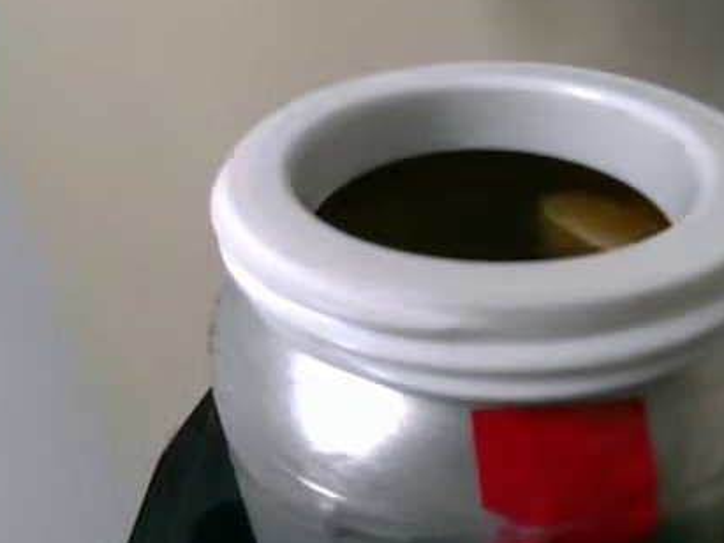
- Give the depth of the spot at (502, 238) relative to the camera.
1: 10 centimeters
2: 2 centimeters
3: 3 centimeters
4: 5 centimeters
- 1: 10 centimeters
- Need depth of the spot at (455, 196) from the camera.
1: 4 centimeters
2: 10 centimeters
3: 16 centimeters
4: 6 centimeters
- 2: 10 centimeters
- The spot at (358, 138) is how far from the camera?
1: 9 centimeters
2: 18 centimeters
3: 4 centimeters
4: 37 centimeters
- 1: 9 centimeters
- the depth at the spot at (698, 304)?
1: 6 centimeters
2: 11 centimeters
3: 3 centimeters
4: 20 centimeters
- 1: 6 centimeters
